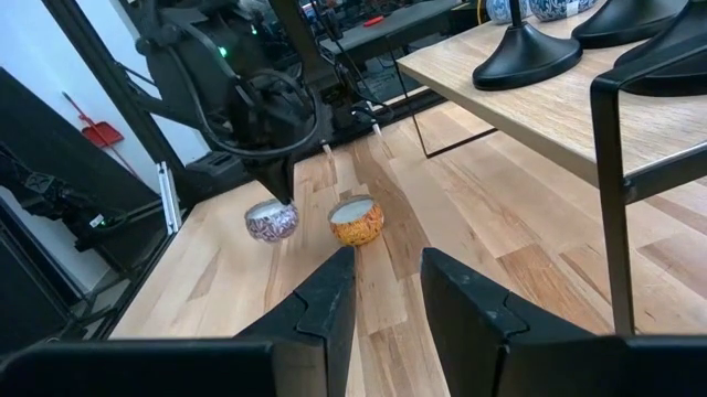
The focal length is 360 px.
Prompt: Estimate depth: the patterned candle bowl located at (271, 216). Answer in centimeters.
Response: The camera is 42.6 cm from the patterned candle bowl located at (271, 216).

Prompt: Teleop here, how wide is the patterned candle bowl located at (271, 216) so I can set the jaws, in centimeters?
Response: It's about 6.4 cm across.

